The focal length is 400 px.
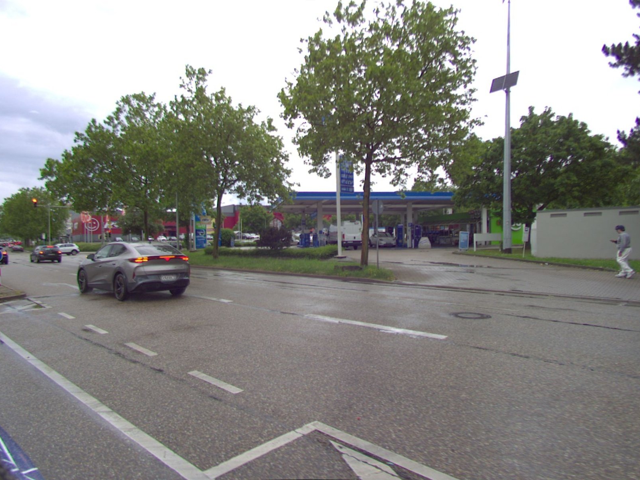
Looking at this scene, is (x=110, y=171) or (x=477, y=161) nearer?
(x=477, y=161)

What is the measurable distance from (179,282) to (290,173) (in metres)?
20.0

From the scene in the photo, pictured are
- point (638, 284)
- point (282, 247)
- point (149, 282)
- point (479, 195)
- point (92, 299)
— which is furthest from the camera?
point (479, 195)

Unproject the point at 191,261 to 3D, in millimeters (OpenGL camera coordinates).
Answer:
(-3430, -558, -10544)

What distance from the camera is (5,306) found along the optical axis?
33.4 feet

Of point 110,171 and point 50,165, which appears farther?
point 110,171

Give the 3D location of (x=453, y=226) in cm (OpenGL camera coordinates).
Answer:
(1511, 149, -4554)

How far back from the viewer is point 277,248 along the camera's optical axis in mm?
28379

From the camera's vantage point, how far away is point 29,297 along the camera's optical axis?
39.6ft

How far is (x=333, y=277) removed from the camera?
17164 mm

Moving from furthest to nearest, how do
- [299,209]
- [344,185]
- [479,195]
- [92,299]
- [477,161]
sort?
[299,209] > [479,195] > [344,185] > [477,161] > [92,299]

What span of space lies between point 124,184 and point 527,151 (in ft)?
97.1

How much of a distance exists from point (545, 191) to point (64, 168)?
3681cm

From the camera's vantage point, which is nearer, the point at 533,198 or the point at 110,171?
the point at 533,198

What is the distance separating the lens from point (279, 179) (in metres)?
27.8

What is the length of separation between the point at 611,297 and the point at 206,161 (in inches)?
812

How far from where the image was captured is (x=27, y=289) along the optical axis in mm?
14479

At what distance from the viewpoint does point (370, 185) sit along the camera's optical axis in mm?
18147

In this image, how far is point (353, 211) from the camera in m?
50.7

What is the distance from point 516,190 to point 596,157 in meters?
5.36

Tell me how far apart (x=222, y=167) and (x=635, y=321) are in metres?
25.8

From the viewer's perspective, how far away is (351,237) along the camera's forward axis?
3639cm

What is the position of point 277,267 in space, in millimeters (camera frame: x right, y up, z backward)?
(-2183, -1404, -20661)
